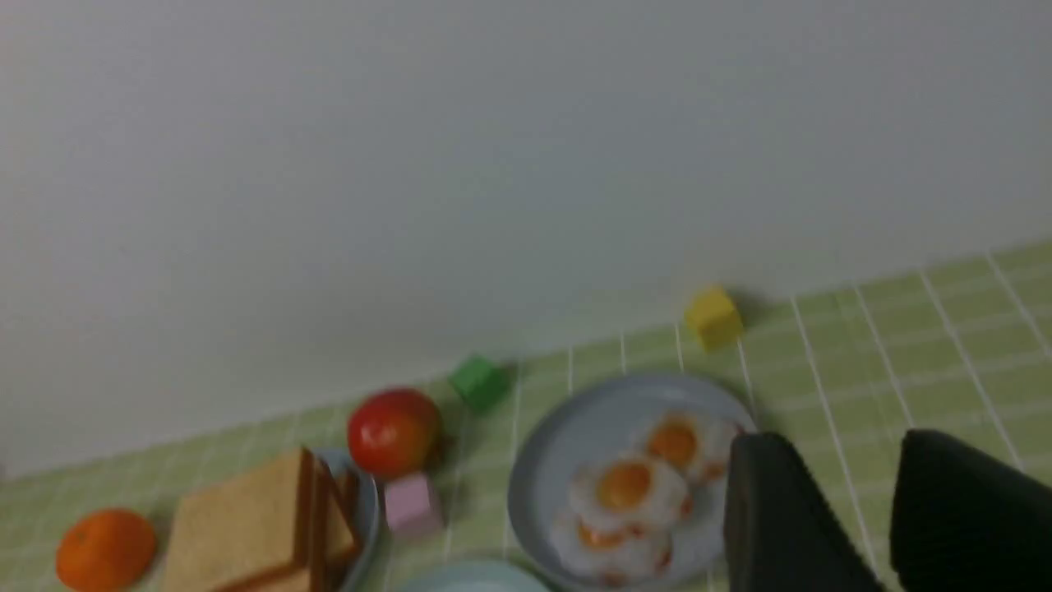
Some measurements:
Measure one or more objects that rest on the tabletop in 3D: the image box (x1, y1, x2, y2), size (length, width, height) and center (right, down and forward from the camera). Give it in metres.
1. pink cube: [385, 473, 444, 539]; [0.033, 0.032, 0.029]; [-0.071, 0.142, 0.497] m
2. red apple: [348, 388, 442, 481]; [0.063, 0.037, 0.062]; [-0.084, 0.104, 0.521] m
3. yellow cube: [685, 285, 744, 352]; [0.032, 0.032, 0.023]; [0.130, 0.017, 0.517] m
4. green cube: [450, 356, 509, 414]; [0.036, 0.029, 0.023]; [-0.035, 0.067, 0.563] m

